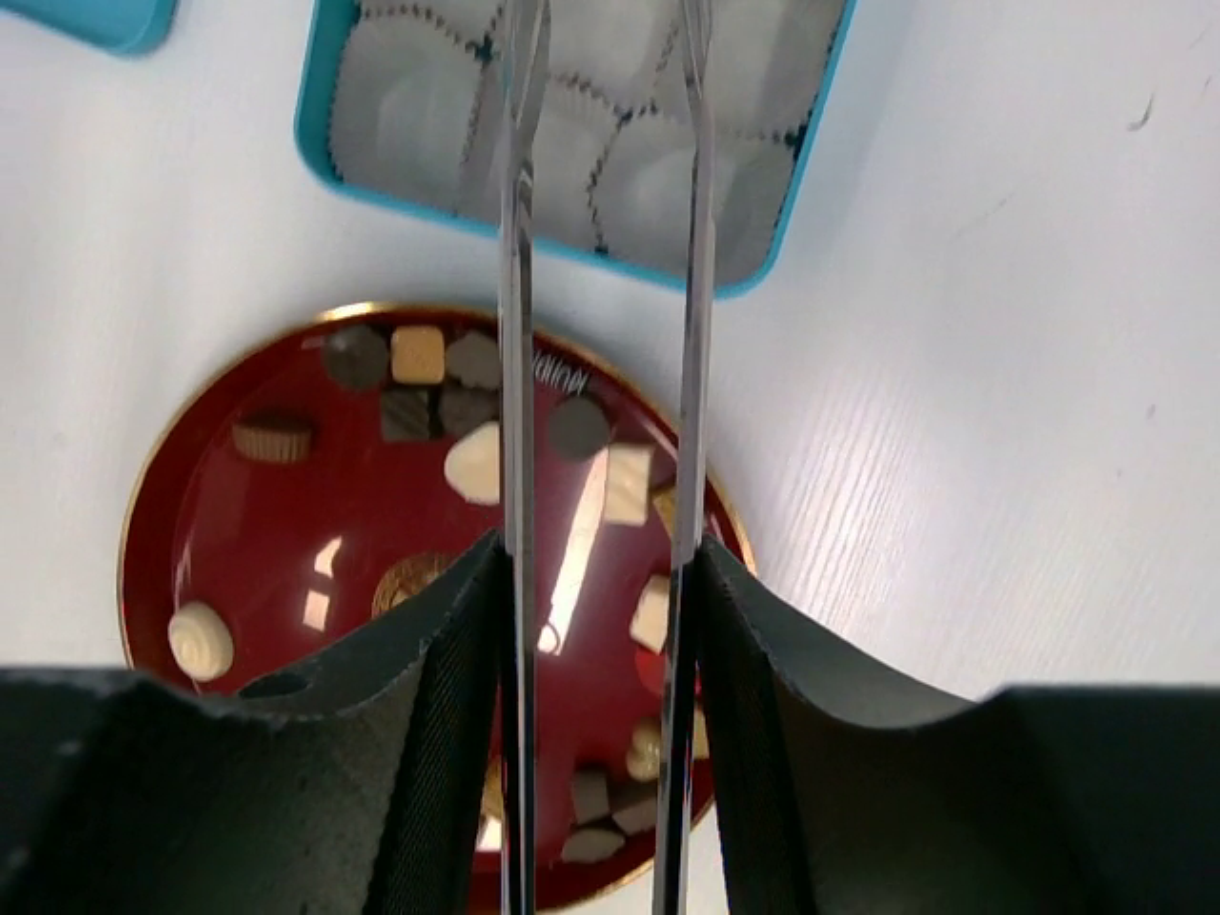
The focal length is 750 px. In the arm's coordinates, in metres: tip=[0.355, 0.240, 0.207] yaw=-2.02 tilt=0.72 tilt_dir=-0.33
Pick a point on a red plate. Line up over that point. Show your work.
Red plate: pixel (286, 548)
Going straight down, the gripper lands at: (648, 435)
Error right in the picture ≈ -0.174 m
Error up in the picture ≈ -0.061 m
Picture right, in the arm's axes = (cos(yaw), sin(yaw)) = (cos(-2.02), sin(-2.02)) = (-0.434, -0.901)
Picture up, in the arm's axes = (-sin(yaw), cos(yaw)) = (0.901, -0.434)
Move = error right * picture right + error up * picture up = -0.174 * (-0.434, -0.901) + (-0.061) * (0.901, -0.434) = (0.021, 0.183) m
Goal = tip + move = (0.355, 0.240) + (0.021, 0.183) = (0.376, 0.423) m
Distance to move = sqrt(0.021^2 + 0.183^2) = 0.184 m
Already lined up (within 0.02 m)? 0.184 >= 0.02, so no
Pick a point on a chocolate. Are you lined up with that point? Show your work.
Chocolate: pixel (353, 351)
Going straight down, the gripper lands at: (648, 435)
Error right in the picture ≈ -0.127 m
Error up in the picture ≈ 0.034 m
Picture right, in the arm's axes = (cos(yaw), sin(yaw)) = (cos(-2.02), sin(-2.02)) = (-0.434, -0.901)
Picture up, in the arm's axes = (-sin(yaw), cos(yaw)) = (0.901, -0.434)
Move = error right * picture right + error up * picture up = -0.127 * (-0.434, -0.901) + 0.034 * (0.901, -0.434) = (0.086, 0.100) m
Goal = tip + move = (0.355, 0.240) + (0.086, 0.100) = (0.441, 0.340) m
Distance to move = sqrt(0.086^2 + 0.100^2) = 0.132 m
Lined up (within 0.02 m)? 0.132 >= 0.02, so no
